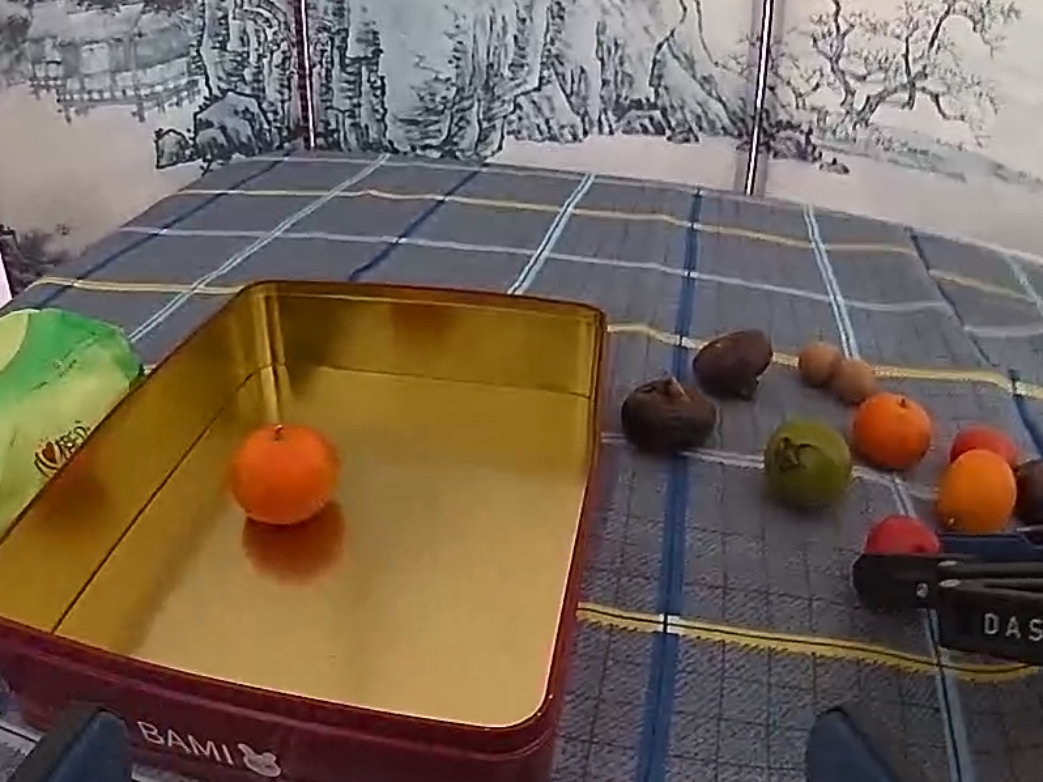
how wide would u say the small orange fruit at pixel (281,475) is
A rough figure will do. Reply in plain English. Around 4 centimetres, I'd say.
